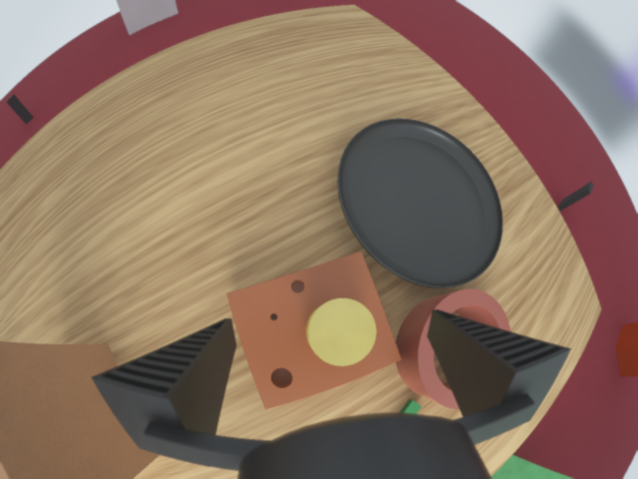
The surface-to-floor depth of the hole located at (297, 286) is 7 mm.
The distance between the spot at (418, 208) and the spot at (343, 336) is 163 mm.
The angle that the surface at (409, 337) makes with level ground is 90 degrees.
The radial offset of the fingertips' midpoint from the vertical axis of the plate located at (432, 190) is 177 mm.
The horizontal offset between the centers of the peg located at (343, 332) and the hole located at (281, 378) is 57 mm.
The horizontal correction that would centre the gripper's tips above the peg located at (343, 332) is 14 mm.
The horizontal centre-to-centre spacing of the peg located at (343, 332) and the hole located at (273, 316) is 50 mm.
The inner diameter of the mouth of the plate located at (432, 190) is 198 mm.
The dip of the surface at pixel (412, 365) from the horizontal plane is 90 degrees.
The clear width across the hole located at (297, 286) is 11 mm.
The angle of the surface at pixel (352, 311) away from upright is 90 degrees.
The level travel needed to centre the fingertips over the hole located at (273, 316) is 36 mm.
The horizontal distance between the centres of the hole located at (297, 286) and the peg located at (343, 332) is 47 mm.
